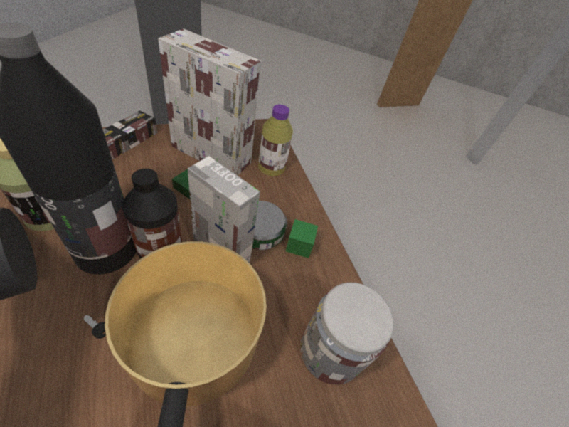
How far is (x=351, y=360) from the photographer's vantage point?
1.131ft

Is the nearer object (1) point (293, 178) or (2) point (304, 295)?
(2) point (304, 295)

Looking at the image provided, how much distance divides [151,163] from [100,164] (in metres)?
0.285

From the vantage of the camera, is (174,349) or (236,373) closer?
(236,373)

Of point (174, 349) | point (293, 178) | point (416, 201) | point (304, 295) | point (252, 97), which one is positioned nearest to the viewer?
point (174, 349)

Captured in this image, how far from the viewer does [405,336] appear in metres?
1.385

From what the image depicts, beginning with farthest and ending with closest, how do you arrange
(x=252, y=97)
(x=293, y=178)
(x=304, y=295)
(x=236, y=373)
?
(x=293, y=178) → (x=252, y=97) → (x=304, y=295) → (x=236, y=373)

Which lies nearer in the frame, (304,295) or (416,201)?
(304,295)

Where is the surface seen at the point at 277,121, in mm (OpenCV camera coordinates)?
(-12, -164, 583)

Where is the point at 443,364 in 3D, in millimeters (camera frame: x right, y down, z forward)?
(648, 613, 1332)

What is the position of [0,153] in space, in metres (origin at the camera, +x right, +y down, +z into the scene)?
(-0.356, -0.075, 0.410)

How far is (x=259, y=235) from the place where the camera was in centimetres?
51.5

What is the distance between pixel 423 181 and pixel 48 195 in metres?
2.107

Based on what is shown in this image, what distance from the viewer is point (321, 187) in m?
1.914

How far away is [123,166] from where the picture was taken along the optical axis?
24.16 inches

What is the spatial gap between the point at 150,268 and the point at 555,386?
5.611 ft

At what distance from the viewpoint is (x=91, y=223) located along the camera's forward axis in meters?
0.391

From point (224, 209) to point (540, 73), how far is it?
2.226 m

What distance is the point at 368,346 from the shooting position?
33.6 cm

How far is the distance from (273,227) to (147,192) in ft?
0.668

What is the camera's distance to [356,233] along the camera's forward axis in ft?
5.655

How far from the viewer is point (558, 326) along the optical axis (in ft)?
5.046

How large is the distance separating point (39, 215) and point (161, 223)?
0.204 meters
